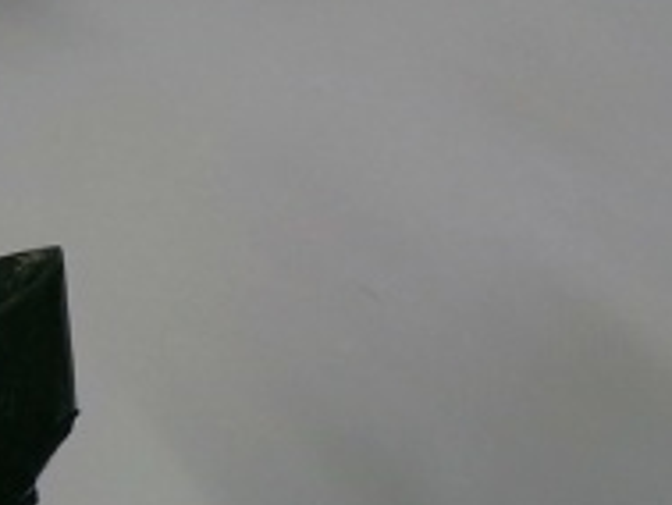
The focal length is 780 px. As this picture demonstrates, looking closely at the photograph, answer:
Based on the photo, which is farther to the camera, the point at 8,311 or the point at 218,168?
the point at 218,168

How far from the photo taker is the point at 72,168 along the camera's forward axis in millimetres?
290

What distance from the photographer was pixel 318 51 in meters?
0.32

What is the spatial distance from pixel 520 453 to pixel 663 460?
3.7cm

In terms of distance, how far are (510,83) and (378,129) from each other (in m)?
0.06

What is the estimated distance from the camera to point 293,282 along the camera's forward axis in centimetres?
25.0

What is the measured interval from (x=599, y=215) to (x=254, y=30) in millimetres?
165

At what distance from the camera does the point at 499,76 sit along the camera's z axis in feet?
0.97

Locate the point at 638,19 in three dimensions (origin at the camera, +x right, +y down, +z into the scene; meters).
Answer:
(0.124, -0.096, 0.309)

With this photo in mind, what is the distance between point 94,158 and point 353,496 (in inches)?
6.37

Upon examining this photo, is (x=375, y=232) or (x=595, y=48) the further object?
(x=595, y=48)

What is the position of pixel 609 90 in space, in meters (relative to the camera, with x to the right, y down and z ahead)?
(0.104, -0.061, 0.287)

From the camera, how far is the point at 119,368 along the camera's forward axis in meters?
0.24

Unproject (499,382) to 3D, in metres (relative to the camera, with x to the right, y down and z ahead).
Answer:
(0.047, 0.037, 0.223)

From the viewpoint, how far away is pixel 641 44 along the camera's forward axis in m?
0.30

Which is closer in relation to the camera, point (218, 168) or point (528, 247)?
point (528, 247)

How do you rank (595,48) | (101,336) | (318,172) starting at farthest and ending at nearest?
(595,48) > (318,172) > (101,336)

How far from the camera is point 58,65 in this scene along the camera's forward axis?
32.6cm

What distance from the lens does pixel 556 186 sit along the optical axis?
262 mm

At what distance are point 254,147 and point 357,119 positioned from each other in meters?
0.04

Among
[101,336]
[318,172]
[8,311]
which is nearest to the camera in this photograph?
[8,311]

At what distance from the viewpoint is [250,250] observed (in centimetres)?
25.9
